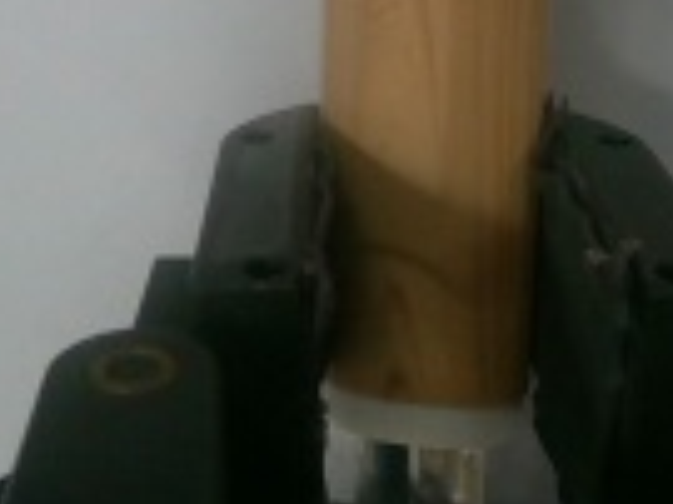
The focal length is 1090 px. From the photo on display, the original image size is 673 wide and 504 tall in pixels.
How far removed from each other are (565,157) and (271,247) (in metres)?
0.03

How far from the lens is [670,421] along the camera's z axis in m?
0.08

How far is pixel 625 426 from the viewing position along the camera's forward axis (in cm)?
7.8

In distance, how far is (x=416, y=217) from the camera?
0.306ft

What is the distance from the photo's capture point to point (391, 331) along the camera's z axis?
3.75 inches

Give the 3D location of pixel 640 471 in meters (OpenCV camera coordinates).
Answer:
(0.022, 0.015, 0.079)

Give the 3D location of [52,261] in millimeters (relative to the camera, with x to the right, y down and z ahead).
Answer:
(-37, 1, 142)

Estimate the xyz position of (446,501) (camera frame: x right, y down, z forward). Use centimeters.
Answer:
(0.9, 2.1, 9.6)

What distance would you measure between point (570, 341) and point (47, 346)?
7.9cm

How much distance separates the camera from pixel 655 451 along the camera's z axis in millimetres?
78

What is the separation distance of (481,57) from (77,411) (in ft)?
0.15

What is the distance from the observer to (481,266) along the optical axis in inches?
3.70

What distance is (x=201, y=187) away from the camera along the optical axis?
137 mm

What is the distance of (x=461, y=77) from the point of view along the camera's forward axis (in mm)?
91

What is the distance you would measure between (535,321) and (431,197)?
0.01m

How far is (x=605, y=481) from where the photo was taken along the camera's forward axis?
80 millimetres
